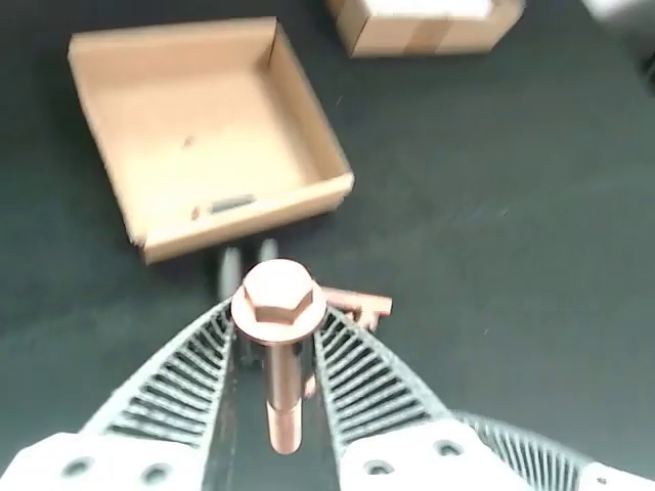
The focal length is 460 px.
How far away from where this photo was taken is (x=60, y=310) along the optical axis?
0.283 metres

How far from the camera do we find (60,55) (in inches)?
14.15

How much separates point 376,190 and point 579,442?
0.867 ft

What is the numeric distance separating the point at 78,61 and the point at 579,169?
1.653ft

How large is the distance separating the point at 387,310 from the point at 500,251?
0.474 ft

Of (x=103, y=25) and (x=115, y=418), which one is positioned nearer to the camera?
(x=115, y=418)

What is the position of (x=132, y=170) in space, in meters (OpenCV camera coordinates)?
(-0.129, -0.046, 0.323)

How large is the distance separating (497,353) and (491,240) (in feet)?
0.346

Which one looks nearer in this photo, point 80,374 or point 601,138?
point 80,374

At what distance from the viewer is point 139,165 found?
327 mm

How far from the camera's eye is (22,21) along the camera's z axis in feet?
1.182

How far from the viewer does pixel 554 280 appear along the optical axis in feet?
1.447

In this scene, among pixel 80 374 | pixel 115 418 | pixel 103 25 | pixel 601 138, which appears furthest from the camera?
pixel 601 138

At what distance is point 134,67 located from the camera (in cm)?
34.1

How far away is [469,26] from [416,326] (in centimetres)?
33.9

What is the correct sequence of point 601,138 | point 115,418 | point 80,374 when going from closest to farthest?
point 115,418
point 80,374
point 601,138

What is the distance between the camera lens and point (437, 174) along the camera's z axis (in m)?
0.442

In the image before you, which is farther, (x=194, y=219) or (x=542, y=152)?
(x=542, y=152)

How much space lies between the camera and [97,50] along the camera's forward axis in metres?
0.320

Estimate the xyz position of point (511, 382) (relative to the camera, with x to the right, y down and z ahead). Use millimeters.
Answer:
(155, 117, 377)

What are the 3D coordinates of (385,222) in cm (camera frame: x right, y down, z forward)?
(5.6, -1.2, 39.7)

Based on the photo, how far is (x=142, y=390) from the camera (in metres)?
0.090

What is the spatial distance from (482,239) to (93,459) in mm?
404
